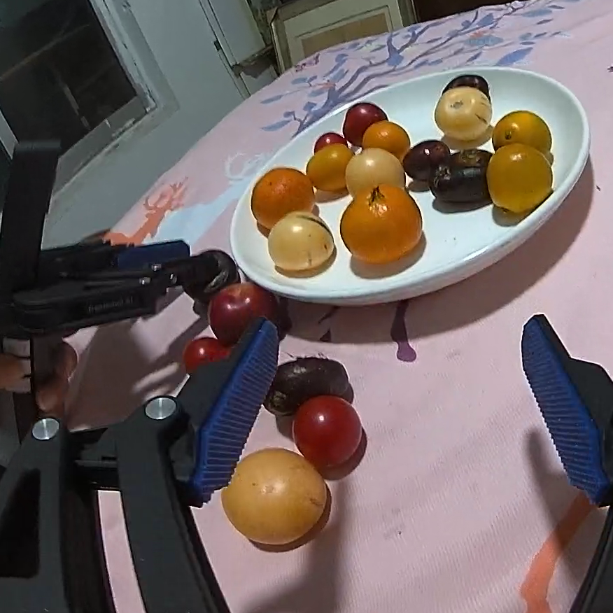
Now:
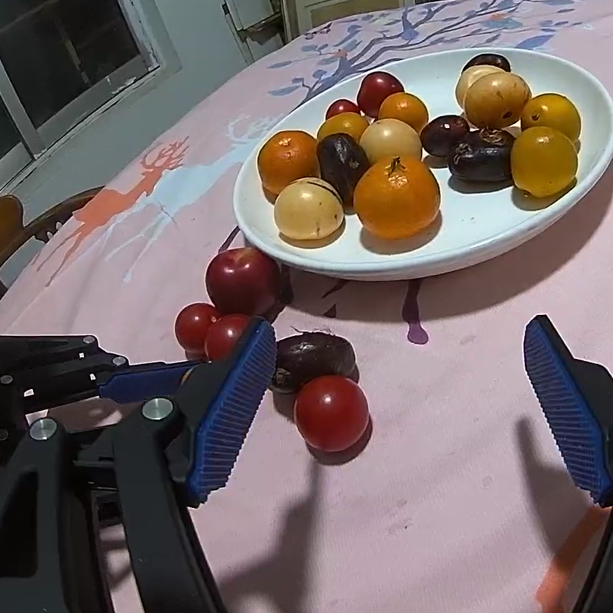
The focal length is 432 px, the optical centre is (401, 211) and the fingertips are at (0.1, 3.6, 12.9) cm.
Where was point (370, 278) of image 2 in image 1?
[360, 303]
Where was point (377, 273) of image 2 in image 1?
[366, 297]
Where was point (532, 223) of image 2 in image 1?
[509, 237]
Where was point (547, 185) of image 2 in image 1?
[524, 200]
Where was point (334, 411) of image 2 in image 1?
[328, 429]
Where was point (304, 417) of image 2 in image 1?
[301, 435]
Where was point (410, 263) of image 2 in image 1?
[397, 285]
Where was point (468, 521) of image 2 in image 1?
[458, 525]
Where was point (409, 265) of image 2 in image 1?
[396, 287]
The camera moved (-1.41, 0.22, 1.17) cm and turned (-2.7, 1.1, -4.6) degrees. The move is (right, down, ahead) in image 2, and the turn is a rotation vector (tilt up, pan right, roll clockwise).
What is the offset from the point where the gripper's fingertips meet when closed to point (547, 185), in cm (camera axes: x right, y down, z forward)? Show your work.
Match in image 1: (524, 200)
Lens distortion: too large to triangulate
Depth: about 21.3 cm
Right of the camera: about 7.5 cm
Down from the camera: about -1.4 cm
From the fingertips = (right, down, depth) - fingertips = (7.5, -1.4, 21.3) - (0.1, 3.6, 12.9) = (7.4, -5.0, 8.4) cm
Between the fingers? no
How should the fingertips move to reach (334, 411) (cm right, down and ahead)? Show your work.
Match in image 1: (328, 429)
Lens distortion: too large to triangulate
Depth: about 14.5 cm
Right of the camera: about -2.5 cm
Down from the camera: about 7.3 cm
From the fingertips = (right, down, depth) - fingertips = (-2.5, 7.3, 14.5) - (0.1, 3.6, 12.9) = (-2.6, 3.7, 1.6) cm
Between the fingers? no
